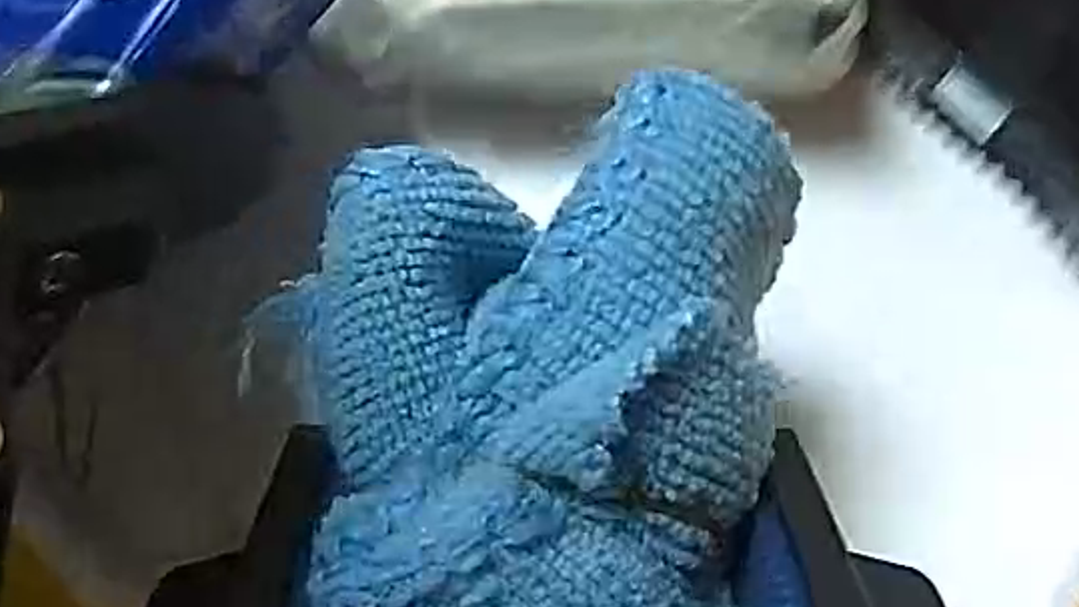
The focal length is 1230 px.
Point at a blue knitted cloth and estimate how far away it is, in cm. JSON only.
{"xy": [551, 475], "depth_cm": 9.3}
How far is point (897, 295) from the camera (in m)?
0.144
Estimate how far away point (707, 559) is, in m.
0.101
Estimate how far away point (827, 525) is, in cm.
9.9
